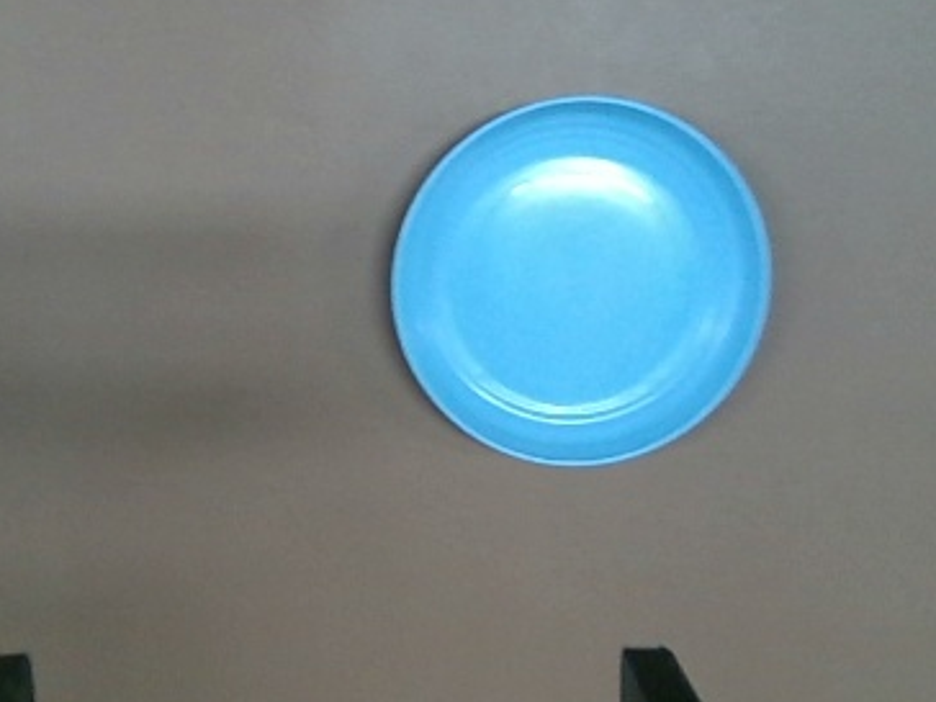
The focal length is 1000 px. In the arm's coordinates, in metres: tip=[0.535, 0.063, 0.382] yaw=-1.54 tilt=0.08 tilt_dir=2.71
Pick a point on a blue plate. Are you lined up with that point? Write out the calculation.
Blue plate: at (582, 273)
Going straight down, the gripper lands at: (392, 289)
Offset right in the image ≈ 0.103 m
Offset up in the image ≈ 0.004 m
Image right, in the arm's axes = (cos(yaw), sin(yaw)) = (cos(-1.54), sin(-1.54)) = (0.031, -1.000)
Image up, in the arm's axes = (-sin(yaw), cos(yaw)) = (1.000, 0.031)
Move = offset right × image right + offset up × image up = 0.103 × (0.031, -1.000) + 0.004 × (1.000, 0.031) = (0.007, -0.103) m
Target = tip + move = (0.535, 0.063) + (0.007, -0.103) = (0.542, -0.040) m
Length of the move = √(0.007² + (-0.103)²) = 0.103 m
Lined up (within 0.02 m)? 0.103 ≥ 0.02, so no
